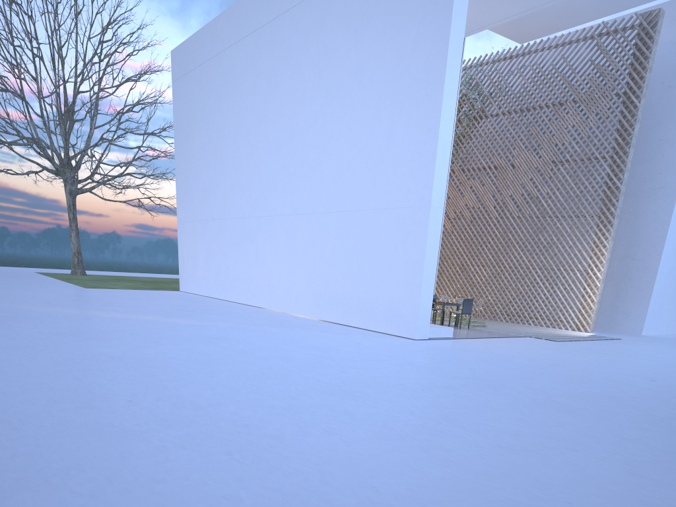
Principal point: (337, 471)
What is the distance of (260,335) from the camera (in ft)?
18.9

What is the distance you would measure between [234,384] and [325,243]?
4.68 meters

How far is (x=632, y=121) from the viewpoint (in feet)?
24.8

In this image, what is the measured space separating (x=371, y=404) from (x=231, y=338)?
2.69 meters

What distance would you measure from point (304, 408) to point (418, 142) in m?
4.29

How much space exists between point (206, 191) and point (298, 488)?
9978mm

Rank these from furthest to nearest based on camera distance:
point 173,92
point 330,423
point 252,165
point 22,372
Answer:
point 173,92 → point 252,165 → point 22,372 → point 330,423

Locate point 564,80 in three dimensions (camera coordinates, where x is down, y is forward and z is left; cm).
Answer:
(-586, 812, -339)

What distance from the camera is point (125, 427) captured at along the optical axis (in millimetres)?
2438

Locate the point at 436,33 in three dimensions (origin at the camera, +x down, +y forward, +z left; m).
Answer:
(-4.29, 5.32, -0.96)

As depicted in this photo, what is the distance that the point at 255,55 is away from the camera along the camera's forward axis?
26.2ft

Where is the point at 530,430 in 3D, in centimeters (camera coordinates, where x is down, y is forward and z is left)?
(-21, 283, -100)

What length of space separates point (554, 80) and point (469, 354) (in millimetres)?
5935

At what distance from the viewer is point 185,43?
9.83 meters

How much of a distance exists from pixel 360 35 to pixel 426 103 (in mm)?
1487

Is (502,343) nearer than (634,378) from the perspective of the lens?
No

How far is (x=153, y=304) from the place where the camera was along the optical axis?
8.50 metres

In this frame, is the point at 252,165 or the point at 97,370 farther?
the point at 252,165

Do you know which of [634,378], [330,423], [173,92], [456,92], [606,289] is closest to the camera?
[330,423]

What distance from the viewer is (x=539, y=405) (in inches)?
135

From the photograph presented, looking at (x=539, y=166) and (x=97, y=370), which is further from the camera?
(x=539, y=166)

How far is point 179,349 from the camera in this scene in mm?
4550

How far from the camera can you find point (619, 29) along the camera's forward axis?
747 cm
